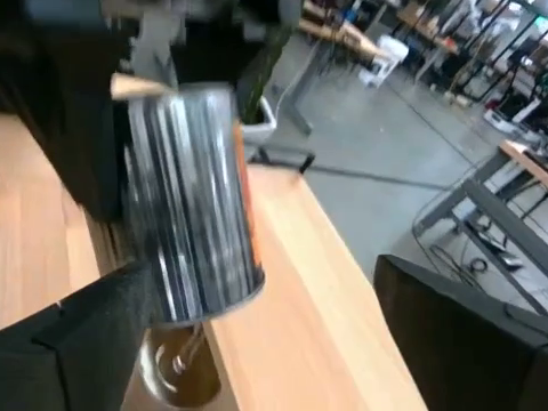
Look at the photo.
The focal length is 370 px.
### Up or down from the gripper's aim in the wrist cam: how far to the cylinder in meters?
0.007 meters up

### How far left/right must the TCP travel to sit in line with the cylinder in meters?
0.024 meters left

### Tell me the along-axis distance from the gripper's tips to the cylinder. Give it in meters.
0.036 meters

